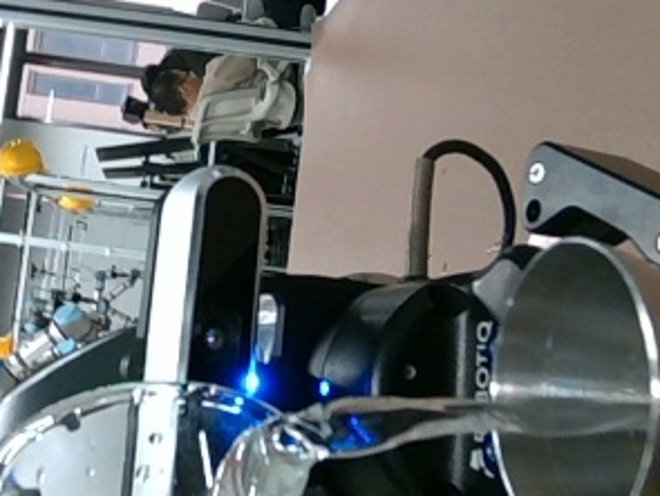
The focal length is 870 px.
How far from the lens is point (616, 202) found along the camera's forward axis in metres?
0.216

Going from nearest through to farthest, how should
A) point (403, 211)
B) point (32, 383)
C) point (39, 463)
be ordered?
point (39, 463)
point (32, 383)
point (403, 211)

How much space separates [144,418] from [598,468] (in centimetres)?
8.9

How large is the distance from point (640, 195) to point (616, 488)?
72mm

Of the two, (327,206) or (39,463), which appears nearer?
(39,463)

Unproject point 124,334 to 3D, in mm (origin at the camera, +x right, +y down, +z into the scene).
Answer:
(-69, 29, 285)

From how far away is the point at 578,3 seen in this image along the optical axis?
49.3 cm

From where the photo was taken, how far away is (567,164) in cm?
23.3

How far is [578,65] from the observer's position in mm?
485

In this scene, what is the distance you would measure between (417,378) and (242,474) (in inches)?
4.23

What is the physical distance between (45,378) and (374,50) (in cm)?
72.2

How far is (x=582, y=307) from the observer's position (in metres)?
0.186

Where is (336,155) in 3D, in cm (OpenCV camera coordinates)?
(0.7, -11.5, 108.0)

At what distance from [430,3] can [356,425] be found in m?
0.616

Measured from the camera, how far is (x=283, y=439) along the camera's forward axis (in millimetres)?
156

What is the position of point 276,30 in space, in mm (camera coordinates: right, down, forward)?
(-83, -335, 1319)

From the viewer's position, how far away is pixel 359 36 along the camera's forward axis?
3.373 feet

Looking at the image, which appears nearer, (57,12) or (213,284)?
(213,284)

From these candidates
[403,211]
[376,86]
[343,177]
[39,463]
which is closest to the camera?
[39,463]

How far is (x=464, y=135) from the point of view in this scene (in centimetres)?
65.0

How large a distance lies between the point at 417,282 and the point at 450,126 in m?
0.417

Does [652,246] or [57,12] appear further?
[57,12]

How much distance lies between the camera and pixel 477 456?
0.238 m
